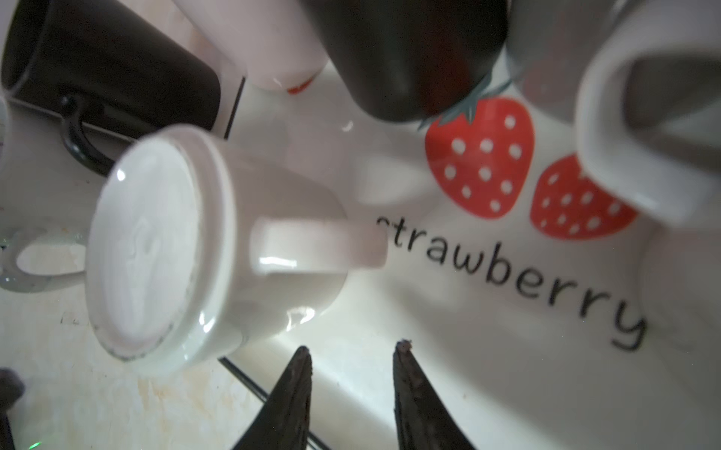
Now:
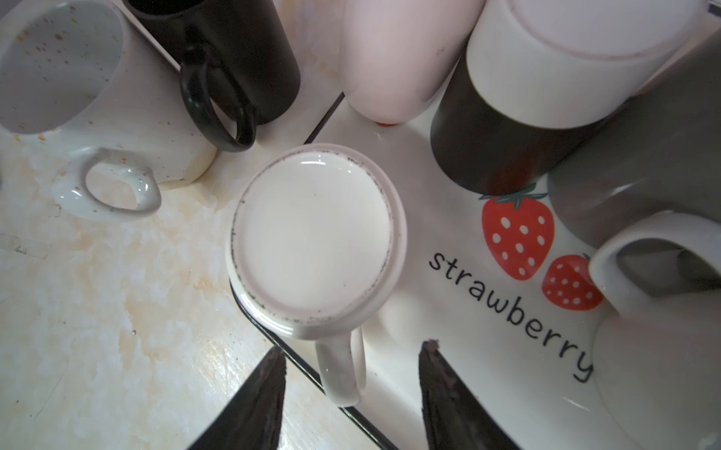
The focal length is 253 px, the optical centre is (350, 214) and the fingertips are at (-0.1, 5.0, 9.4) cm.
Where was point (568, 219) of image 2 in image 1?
[549, 103]
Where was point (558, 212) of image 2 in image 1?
[534, 100]
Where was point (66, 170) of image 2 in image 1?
out of view
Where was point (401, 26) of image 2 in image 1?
out of view
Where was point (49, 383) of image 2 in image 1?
[105, 430]
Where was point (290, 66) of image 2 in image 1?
[204, 78]
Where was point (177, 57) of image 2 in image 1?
[61, 113]
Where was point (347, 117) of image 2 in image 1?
[256, 102]
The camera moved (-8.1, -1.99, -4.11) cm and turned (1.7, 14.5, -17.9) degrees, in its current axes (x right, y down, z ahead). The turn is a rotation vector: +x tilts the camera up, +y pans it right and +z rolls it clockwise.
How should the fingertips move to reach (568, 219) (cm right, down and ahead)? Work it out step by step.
Match in image 1: (549, 103)
Lens distortion: small
With the camera's turn undone = (549, 103) rotated by (-1.7, -14.5, 17.9) degrees = (479, 174)
Disparity in x = 479 - 568 = -89 px
Pixels from centre = 479 - 350 = 129 px
Depth = (focal length * move right - pixels from centre * move ahead) / disparity = (253 * (-8.1) - 129 * (-4.11)) / (-89) = (-2049.3 - (-530.19)) / (-89) = -1519.11 / (-89) = 17.1 cm
Right of the camera = (x - centre x) * depth / focal length = (568 - 350) * 17.1 / 253 = 14.7 cm
Down from the camera = (y - centre y) * depth / focal length = (219 - 214) * 17.1 / 253 = 0.3 cm
Offset = (right, down, depth) - fingertips = (14.7, 0.3, 17.1) - (-0.1, 5.0, 9.4) = (14.8, -4.7, 7.7) cm
Between the fingers? no
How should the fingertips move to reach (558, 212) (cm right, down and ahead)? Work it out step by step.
Match in image 1: (534, 100)
Lens distortion: small
With the camera's turn undone = (534, 100) rotated by (-1.7, -14.5, 17.9) degrees = (469, 168)
Disparity in x = 469 - 558 = -89 px
Pixels from centre = 469 - 350 = 119 px
Depth = (focal length * move right - pixels from centre * move ahead) / disparity = (253 * (-8.1) - 119 * (-4.11)) / (-89) = (-2049.3 - (-489.09)) / (-89) = -1560.21 / (-89) = 17.5 cm
Right of the camera = (x - centre x) * depth / focal length = (558 - 350) * 17.5 / 253 = 14.4 cm
Down from the camera = (y - centre y) * depth / focal length = (212 - 214) * 17.5 / 253 = -0.1 cm
Offset = (right, down, depth) - fingertips = (14.4, -0.1, 17.5) - (-0.1, 5.0, 9.4) = (14.5, -5.1, 8.1) cm
Between the fingers? no
